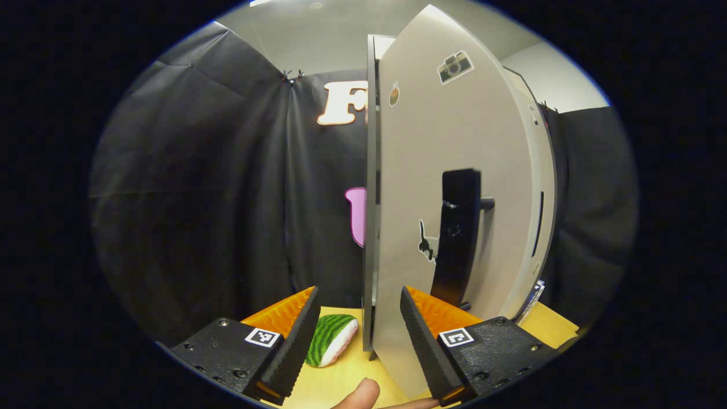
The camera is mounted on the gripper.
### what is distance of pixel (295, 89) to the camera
753 mm from the camera.

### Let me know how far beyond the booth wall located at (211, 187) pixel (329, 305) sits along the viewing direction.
459 mm more distance.

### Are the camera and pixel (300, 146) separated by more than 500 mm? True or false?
true

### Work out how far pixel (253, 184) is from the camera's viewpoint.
It's 625 mm away.

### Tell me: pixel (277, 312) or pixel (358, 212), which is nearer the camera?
It looks like pixel (277, 312) is nearer.

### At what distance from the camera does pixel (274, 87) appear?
The depth is 618 mm.

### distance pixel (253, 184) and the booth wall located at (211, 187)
Straight line: 228 mm.

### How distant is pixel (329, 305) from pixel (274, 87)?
Around 1278 mm, point to point.

